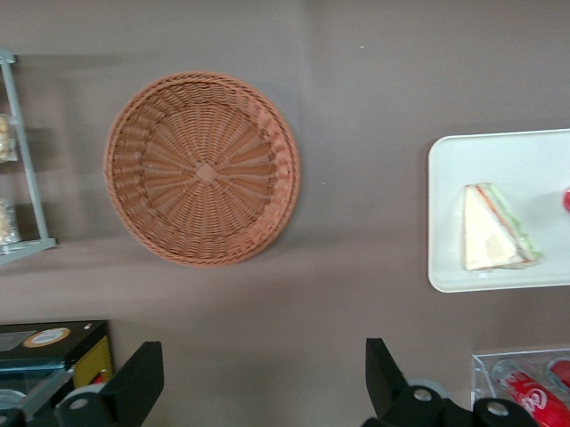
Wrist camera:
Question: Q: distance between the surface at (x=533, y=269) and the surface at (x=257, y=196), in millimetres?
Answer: It's about 492 millimetres.

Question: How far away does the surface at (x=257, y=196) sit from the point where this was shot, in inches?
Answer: I'd estimate 22.4 inches.

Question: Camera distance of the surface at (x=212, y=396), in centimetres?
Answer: Depth: 64.0 centimetres.

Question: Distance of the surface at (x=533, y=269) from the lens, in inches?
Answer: It's 23.4 inches away.

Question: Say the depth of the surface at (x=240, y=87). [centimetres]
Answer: Approximately 50.1 centimetres.

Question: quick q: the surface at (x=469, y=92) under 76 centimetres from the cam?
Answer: yes

